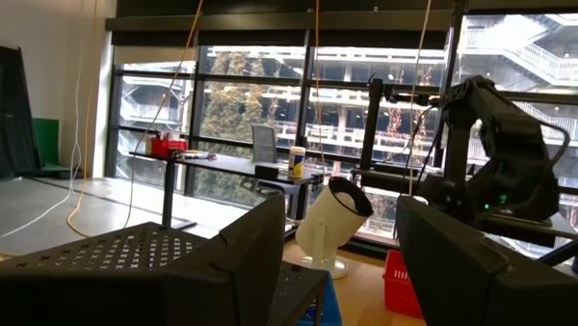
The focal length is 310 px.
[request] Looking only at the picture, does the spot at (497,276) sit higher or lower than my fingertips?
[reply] lower
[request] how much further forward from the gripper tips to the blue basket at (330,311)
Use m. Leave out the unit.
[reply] 0.224
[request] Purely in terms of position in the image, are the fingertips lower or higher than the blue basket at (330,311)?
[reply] higher
